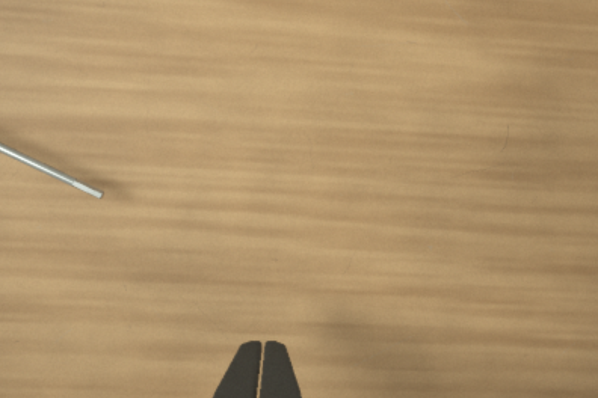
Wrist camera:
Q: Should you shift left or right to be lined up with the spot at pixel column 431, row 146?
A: Right
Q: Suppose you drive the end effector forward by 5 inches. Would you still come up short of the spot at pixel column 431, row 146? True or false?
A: False
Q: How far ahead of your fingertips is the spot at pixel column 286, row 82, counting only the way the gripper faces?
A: 2.2 inches
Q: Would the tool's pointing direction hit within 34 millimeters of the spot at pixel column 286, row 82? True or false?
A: False
